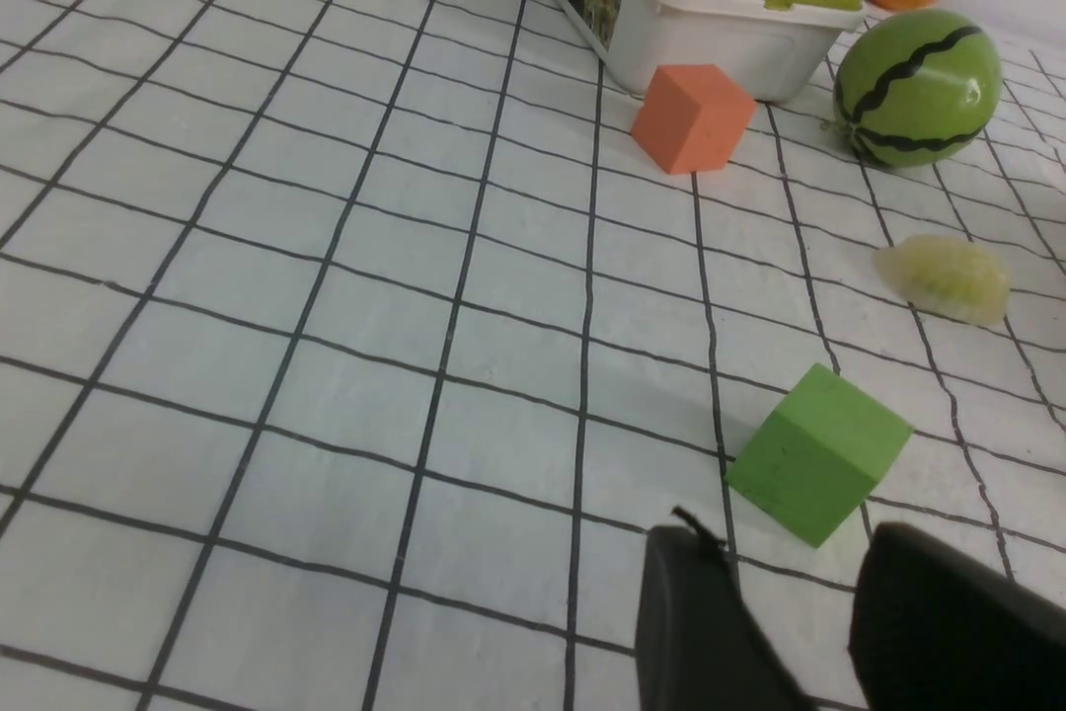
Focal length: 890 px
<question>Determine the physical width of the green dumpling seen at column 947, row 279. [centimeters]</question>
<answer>Close to 3.4 cm.</answer>
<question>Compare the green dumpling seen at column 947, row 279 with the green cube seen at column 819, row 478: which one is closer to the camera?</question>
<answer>I'd say the green cube.</answer>
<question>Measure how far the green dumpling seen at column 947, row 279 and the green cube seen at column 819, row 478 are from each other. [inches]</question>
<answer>About 6.8 in apart.</answer>
